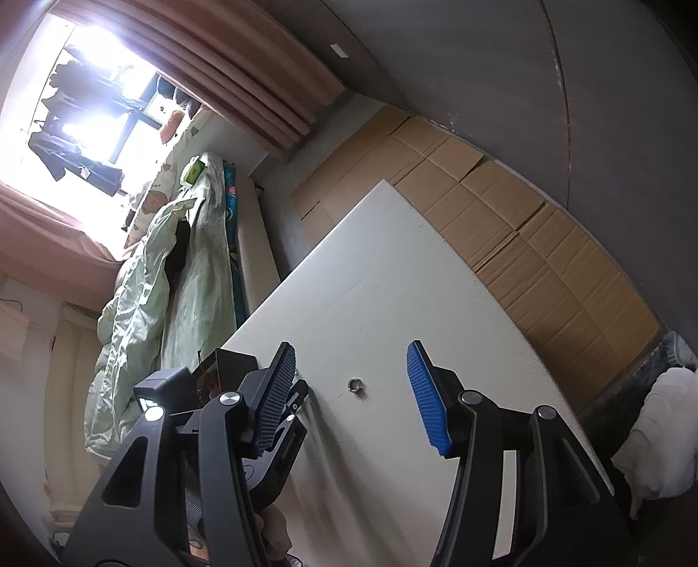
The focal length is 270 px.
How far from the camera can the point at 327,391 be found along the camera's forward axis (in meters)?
0.245

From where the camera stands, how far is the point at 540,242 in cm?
53.9

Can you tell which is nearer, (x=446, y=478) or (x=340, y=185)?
(x=446, y=478)

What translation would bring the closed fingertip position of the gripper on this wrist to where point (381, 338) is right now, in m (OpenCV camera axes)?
(0.026, 0.014, 0.101)

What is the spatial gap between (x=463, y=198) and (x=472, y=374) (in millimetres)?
677

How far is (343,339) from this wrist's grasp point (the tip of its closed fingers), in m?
0.128

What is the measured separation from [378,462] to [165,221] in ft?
2.824

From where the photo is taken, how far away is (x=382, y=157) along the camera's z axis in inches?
39.76

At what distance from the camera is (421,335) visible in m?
0.206

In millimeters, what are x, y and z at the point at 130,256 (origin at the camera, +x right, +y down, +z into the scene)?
(-1579, -171, 1445)

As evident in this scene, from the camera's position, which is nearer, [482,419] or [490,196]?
[482,419]

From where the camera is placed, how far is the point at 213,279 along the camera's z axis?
0.660 metres

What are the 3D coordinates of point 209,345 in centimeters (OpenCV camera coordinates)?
(-29.7, 13.9, 50.2)

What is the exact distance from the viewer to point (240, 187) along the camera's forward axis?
126.7 centimetres

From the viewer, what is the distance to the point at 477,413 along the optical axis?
0.067 m

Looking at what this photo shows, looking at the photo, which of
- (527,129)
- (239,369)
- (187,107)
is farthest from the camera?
(187,107)

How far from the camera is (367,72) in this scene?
2.986 ft

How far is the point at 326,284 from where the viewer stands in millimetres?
294

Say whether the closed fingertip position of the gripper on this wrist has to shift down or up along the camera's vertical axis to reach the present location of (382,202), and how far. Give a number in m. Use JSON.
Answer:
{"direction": "up", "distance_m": 0.120}

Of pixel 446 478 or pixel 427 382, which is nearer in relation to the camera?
pixel 427 382

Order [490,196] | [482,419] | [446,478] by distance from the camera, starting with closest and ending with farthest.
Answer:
[482,419]
[446,478]
[490,196]

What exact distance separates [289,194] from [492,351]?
4.461ft

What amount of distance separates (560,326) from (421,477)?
0.510 meters

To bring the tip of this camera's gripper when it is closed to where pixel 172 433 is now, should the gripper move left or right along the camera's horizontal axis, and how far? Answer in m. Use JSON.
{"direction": "left", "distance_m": 0.059}

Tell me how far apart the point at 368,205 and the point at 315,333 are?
15.1 cm

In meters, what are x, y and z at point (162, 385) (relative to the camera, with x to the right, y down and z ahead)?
(-0.111, 0.062, 0.121)

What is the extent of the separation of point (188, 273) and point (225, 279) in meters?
0.121
